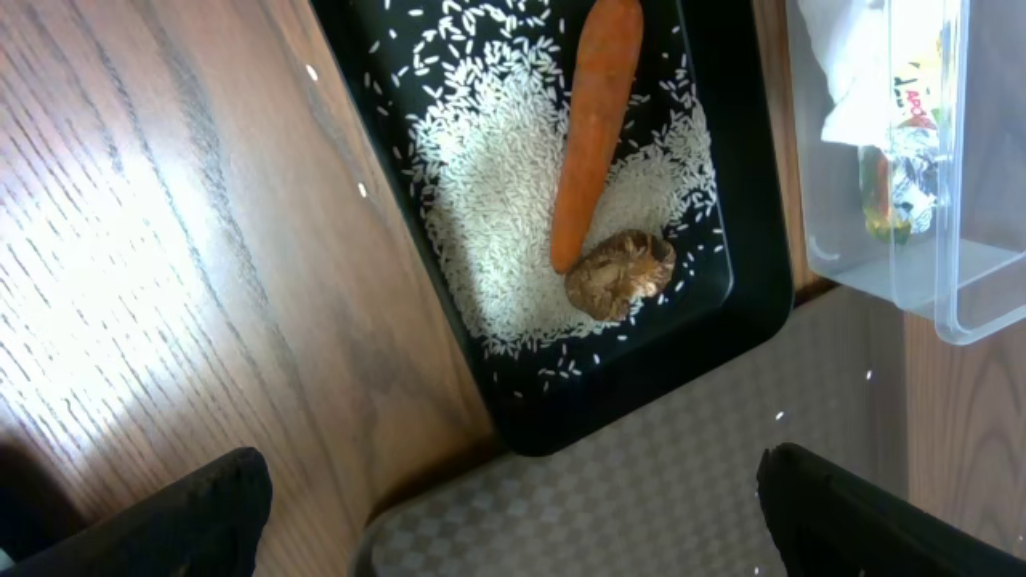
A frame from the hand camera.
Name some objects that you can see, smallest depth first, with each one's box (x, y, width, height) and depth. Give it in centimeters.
1. orange carrot: [550, 0, 93, 274], 23.6 cm
2. clear plastic container: [787, 0, 239, 345], 26.4 cm
3. brown mushroom: [564, 231, 111, 90], 27.6 cm
4. black tray: [311, 0, 483, 455], 32.7 cm
5. gray mat: [353, 290, 553, 287], 36.5 cm

